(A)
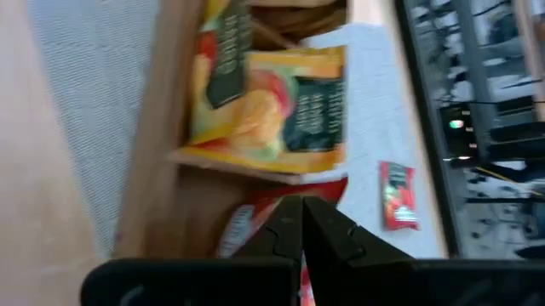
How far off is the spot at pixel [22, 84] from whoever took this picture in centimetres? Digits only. 11.3
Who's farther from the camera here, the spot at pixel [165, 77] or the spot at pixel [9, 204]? spot at pixel [165, 77]
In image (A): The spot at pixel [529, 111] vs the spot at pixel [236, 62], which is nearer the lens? spot at pixel [236, 62]
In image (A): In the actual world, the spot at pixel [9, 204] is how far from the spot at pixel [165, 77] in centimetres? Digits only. 8.8
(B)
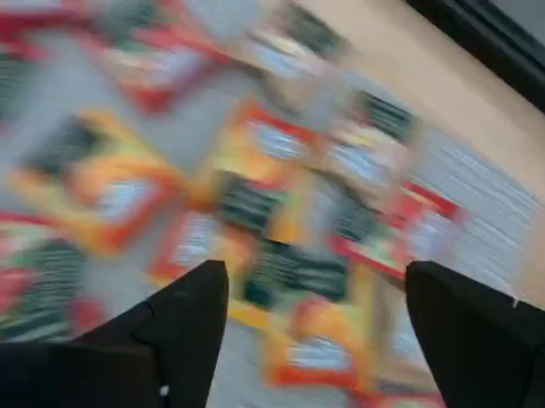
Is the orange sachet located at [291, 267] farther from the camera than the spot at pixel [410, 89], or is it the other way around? spot at pixel [410, 89]
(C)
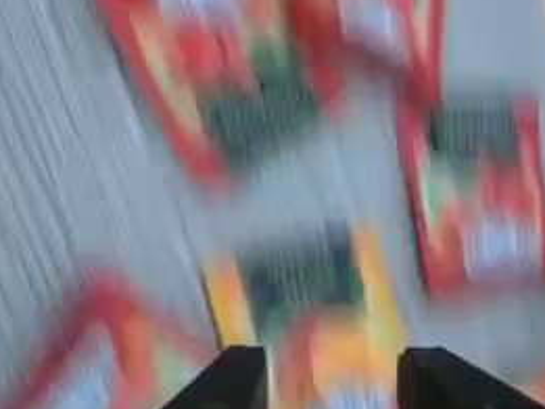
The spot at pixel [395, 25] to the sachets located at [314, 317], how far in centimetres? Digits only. 10.8
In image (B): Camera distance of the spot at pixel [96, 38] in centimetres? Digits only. 23.0
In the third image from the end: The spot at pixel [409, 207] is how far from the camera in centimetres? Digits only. 31.4
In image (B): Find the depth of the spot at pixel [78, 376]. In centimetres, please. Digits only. 4.0
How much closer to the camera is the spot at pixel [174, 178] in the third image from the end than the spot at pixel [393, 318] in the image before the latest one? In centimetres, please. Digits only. 7.6
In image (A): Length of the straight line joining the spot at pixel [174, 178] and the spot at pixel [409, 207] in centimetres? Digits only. 27.2
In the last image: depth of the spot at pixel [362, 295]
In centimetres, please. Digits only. 22.7
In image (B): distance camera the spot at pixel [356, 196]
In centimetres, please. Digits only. 22.9
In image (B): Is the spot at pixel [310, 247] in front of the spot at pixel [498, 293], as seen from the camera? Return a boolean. False
